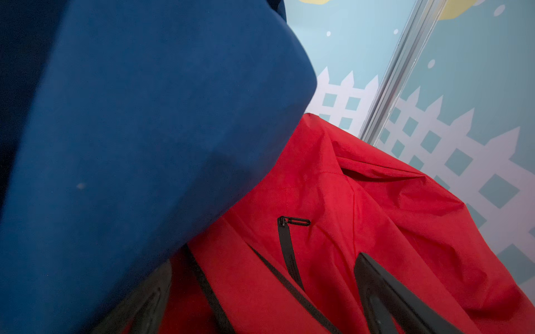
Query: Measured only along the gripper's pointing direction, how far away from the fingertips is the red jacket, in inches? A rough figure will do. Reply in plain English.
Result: 5 inches ahead.
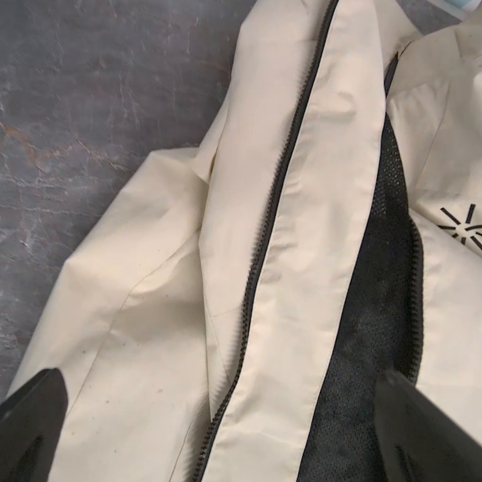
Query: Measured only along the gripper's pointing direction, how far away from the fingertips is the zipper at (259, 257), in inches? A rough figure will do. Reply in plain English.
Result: 5 inches ahead.
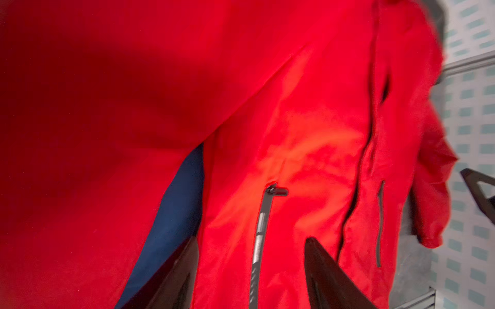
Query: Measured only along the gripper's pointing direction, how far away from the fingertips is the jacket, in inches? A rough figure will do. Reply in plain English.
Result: 5 inches ahead.
